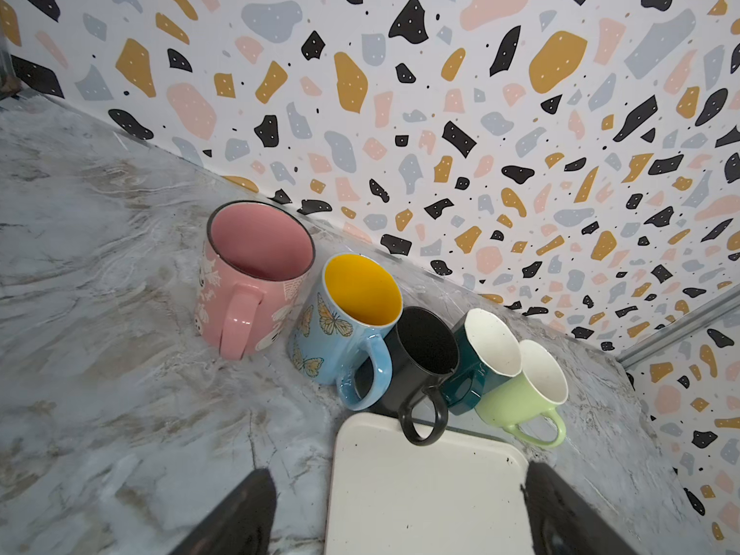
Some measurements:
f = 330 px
<question>Suppose a check flags an error unless the green mug at column 528, row 397 sits right of the gripper from the camera's view. Would the check pass?
a. no
b. yes</question>
<answer>b</answer>
<question>Which is horizontally closer to the left edge of the image, the blue mug at column 350, row 322 or the green mug at column 528, row 397?
a. the blue mug
b. the green mug</question>
<answer>a</answer>
<question>Suppose the pink mug at column 257, row 259 gets nudged to the right in the picture; would it end up more centred?
a. yes
b. no</question>
<answer>a</answer>
<question>Nudging the blue mug at column 350, row 322 sideways with fingers on its left side in the camera's view: toward the gripper or away from the gripper?
a. toward the gripper
b. away from the gripper</question>
<answer>a</answer>
<question>Would a small pan to the right move the pink mug at column 257, row 259 closer to the edge of the picture?
a. yes
b. no</question>
<answer>a</answer>
